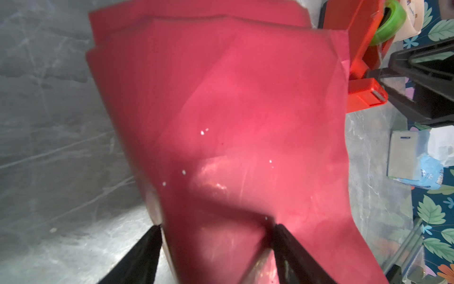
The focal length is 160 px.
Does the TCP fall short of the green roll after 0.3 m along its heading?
No.

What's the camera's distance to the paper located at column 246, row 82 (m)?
0.067 m.

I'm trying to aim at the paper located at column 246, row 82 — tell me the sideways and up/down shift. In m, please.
0.012 m right / 0.079 m up.

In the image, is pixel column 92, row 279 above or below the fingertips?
Below.

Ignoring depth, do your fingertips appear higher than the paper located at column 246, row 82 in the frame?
No.

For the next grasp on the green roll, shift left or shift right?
Right.

